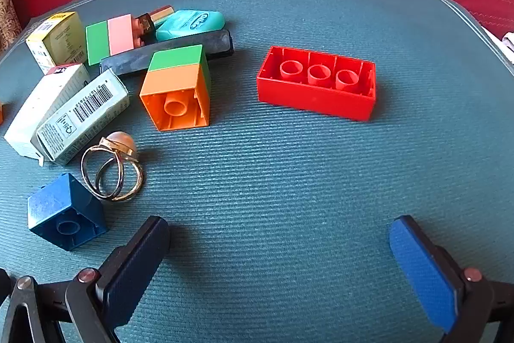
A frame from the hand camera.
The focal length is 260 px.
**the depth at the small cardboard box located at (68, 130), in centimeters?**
The small cardboard box located at (68, 130) appears at a camera distance of 11.7cm.

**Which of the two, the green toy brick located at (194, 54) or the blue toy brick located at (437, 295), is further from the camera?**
Between the green toy brick located at (194, 54) and the blue toy brick located at (437, 295), the object deeper in the scene is the green toy brick.

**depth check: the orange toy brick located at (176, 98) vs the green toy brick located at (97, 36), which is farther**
Between the orange toy brick located at (176, 98) and the green toy brick located at (97, 36), the greater distance from the camera belongs to the green toy brick.

